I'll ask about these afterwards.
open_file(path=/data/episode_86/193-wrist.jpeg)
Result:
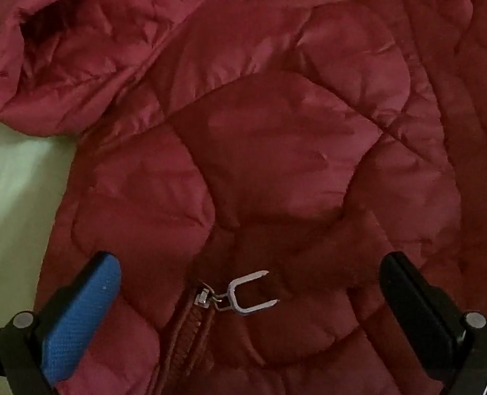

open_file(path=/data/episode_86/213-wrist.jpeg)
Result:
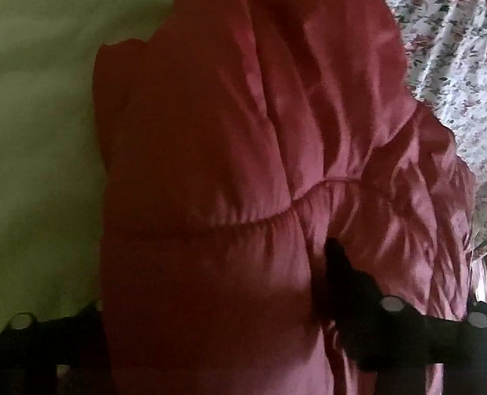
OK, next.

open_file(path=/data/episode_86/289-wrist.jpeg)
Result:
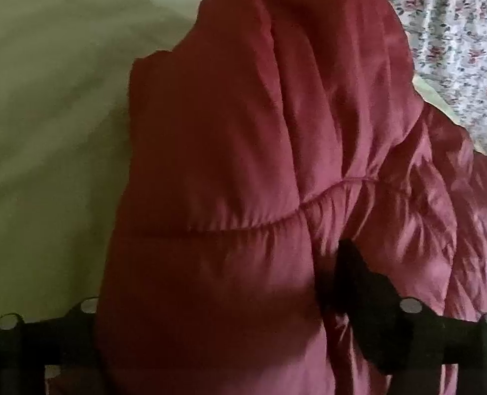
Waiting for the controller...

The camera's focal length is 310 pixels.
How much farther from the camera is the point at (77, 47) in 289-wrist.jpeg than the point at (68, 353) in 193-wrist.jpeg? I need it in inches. 4
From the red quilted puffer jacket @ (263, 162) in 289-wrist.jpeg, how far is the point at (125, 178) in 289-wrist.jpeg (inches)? 4
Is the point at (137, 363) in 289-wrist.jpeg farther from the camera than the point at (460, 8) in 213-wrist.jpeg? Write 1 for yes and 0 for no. 0
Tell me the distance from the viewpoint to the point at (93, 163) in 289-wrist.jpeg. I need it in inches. 6
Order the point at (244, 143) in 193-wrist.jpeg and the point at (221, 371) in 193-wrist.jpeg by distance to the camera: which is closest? point at (221, 371) in 193-wrist.jpeg
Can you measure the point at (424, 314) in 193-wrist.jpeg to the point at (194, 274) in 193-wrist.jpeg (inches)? 4
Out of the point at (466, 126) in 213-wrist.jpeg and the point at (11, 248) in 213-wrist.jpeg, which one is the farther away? point at (466, 126) in 213-wrist.jpeg
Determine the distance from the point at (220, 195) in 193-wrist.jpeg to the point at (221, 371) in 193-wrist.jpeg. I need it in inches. 3
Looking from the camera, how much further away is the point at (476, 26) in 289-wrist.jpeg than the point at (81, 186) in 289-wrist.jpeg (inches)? 11
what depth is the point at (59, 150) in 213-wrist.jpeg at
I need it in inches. 5
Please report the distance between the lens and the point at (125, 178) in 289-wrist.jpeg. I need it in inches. 6
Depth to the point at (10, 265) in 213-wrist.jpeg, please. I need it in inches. 4
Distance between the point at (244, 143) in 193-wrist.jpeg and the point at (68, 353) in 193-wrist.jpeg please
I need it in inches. 5
